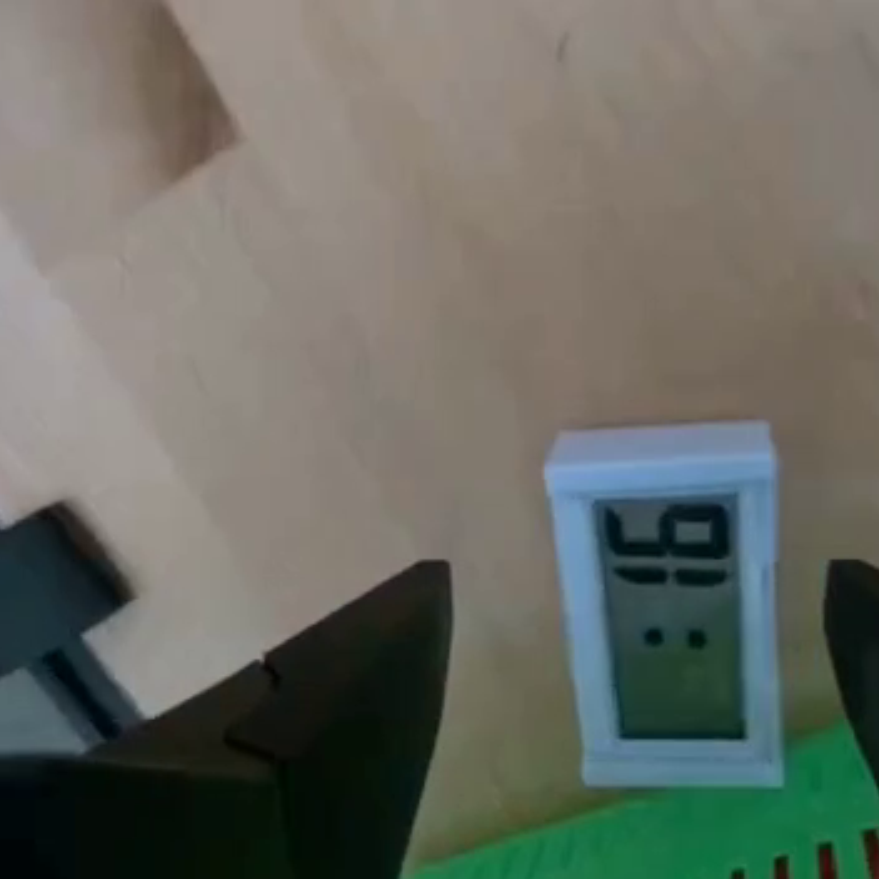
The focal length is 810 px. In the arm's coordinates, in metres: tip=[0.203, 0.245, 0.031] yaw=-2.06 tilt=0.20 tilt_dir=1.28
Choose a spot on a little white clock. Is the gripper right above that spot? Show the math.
Little white clock: pixel (662, 490)
Going straight down, the gripper lands at: (653, 510)
Error right in the image ≈ 0.001 m
Error up in the image ≈ 0.004 m
Image right, in the arm's axes = (cos(yaw), sin(yaw)) = (cos(-2.06), sin(-2.06)) = (-0.470, -0.883)
Image up, in the arm's axes = (-sin(yaw), cos(yaw)) = (0.883, -0.470)
Move = error right · image right + error up · image up = 0.001 · (-0.470, -0.883) + 0.004 · (0.883, -0.470) = (0.003, -0.003) m
Target = tip + move = (0.203, 0.245) + (0.003, -0.003) = (0.206, 0.242) m
Length of the move = √(0.003² + (-0.003)²) = 0.004 m
Lined up (within 0.02 m)? 0.004 < 0.02, so yes
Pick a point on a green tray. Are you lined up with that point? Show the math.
Green tray: pixel (662, 847)
Going straight down, the gripper lands at: (653, 510)
Error right in the image ≈ 0.006 m
Error up in the image ≈ -0.058 m
Image right, in the arm's axes = (cos(yaw), sin(yaw)) = (cos(-2.06), sin(-2.06)) = (-0.470, -0.883)
Image up, in the arm's axes = (-sin(yaw), cos(yaw)) = (0.883, -0.470)
Move = error right · image right + error up · image up = 0.006 · (-0.470, -0.883) + (-0.058) · (0.883, -0.470) = (-0.054, 0.022) m
Target = tip + move = (0.203, 0.245) + (-0.054, 0.022) = (0.149, 0.267) m
Length of the move = √((-0.054)² + 0.022²) = 0.058 m
Lined up (within 0.02 m)? 0.058 ≥ 0.02, so no
